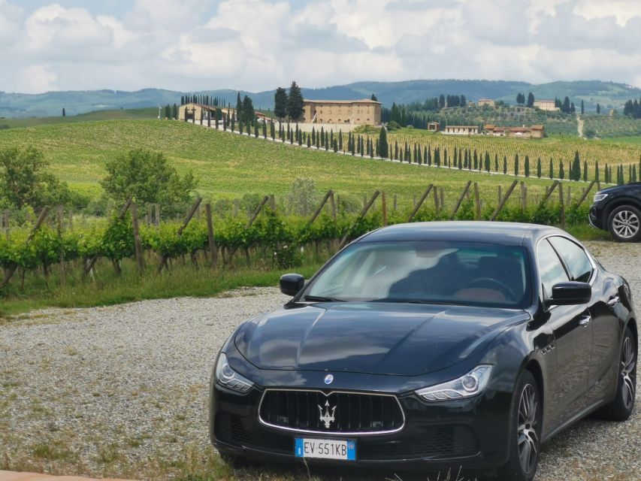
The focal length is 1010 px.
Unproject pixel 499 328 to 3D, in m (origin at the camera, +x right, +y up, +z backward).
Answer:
(1.03, -0.51, -5.82)

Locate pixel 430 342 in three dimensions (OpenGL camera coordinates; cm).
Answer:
(61, -56, -555)

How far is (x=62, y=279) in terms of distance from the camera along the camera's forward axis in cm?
1964

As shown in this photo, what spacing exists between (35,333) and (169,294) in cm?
516

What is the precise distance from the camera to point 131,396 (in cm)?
873

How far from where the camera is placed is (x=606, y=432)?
7.37 metres

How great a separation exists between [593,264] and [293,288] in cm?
253

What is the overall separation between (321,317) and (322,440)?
101cm

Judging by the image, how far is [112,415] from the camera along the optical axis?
798 centimetres

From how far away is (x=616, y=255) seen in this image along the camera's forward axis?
2462cm

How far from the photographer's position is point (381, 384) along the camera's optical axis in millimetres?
5250

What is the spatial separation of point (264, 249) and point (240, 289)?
376 cm

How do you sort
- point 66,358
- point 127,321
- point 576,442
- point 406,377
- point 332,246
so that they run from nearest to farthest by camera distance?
point 406,377, point 576,442, point 66,358, point 127,321, point 332,246

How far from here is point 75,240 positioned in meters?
20.2

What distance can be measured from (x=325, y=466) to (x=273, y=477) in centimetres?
44

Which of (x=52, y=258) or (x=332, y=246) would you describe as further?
(x=332, y=246)

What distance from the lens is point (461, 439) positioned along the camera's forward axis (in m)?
5.29

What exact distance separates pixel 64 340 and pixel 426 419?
8352mm

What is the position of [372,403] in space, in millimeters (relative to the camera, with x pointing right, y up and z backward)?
(271, -854, -5266)

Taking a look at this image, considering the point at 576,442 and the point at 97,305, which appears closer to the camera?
the point at 576,442

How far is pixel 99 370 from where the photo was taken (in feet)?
33.0

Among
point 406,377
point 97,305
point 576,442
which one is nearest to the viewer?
point 406,377

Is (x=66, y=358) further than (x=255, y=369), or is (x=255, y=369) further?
(x=66, y=358)
